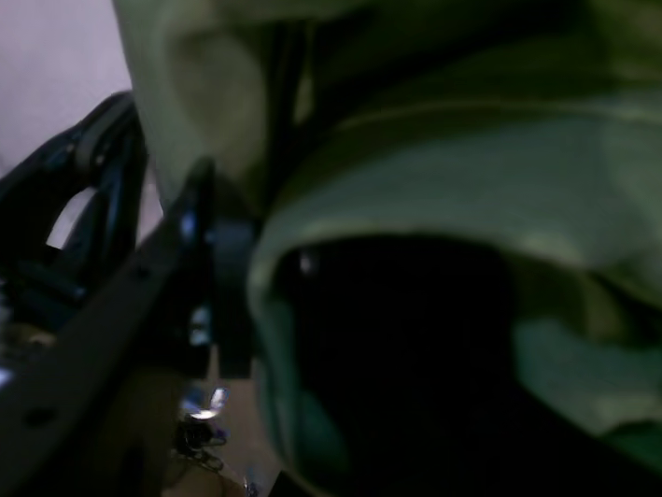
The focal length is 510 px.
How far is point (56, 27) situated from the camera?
0.19 meters

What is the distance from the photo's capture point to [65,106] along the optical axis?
0.21 metres

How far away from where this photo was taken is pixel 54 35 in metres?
0.20

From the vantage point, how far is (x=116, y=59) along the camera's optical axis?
0.19 m

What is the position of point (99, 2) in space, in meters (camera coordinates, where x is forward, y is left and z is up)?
(0.180, 0.087, 0.092)

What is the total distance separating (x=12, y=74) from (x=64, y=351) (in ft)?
0.69

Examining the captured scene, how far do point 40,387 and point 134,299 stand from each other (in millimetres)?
20

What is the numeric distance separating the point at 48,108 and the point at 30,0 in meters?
0.05

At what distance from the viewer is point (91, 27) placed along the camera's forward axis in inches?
7.35

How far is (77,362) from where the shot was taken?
0.204ft

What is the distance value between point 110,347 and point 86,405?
1.1cm

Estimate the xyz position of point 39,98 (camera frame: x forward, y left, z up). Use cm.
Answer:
(21.9, 13.5, 6.9)

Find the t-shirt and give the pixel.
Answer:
(551,180)

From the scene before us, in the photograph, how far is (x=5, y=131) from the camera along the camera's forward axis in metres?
0.24

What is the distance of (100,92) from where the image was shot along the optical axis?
0.669 ft
